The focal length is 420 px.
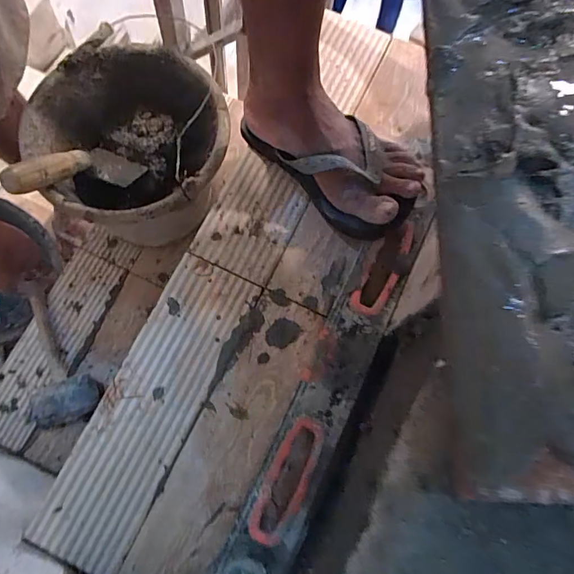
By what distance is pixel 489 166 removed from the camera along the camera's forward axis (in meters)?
0.22

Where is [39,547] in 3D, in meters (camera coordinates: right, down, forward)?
(-0.242, 0.254, 0.374)

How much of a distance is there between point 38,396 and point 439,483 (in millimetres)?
570

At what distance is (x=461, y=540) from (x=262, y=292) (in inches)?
11.96

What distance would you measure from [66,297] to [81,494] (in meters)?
0.39

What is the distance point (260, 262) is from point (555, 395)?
0.34 meters

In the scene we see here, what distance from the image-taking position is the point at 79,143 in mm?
674

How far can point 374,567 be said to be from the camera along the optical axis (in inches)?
9.91

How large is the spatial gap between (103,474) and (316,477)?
0.21 m

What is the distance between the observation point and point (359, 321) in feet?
1.48

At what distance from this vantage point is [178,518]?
39.6 centimetres

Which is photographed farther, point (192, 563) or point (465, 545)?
point (192, 563)

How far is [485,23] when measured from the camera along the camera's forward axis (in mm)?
249

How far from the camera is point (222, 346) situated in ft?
1.49

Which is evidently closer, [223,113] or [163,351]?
[163,351]

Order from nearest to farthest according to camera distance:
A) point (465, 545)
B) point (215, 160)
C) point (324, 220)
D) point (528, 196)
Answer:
point (528, 196) < point (465, 545) < point (324, 220) < point (215, 160)

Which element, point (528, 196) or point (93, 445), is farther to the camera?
point (93, 445)

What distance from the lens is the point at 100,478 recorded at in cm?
40.0

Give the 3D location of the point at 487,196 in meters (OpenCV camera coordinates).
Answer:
(0.096, -0.043, 0.217)

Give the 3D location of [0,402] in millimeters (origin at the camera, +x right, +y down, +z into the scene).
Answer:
(-461, 185, 627)

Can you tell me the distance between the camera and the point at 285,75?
0.44 metres

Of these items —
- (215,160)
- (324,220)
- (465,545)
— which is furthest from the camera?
(215,160)

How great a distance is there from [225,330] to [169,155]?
368mm
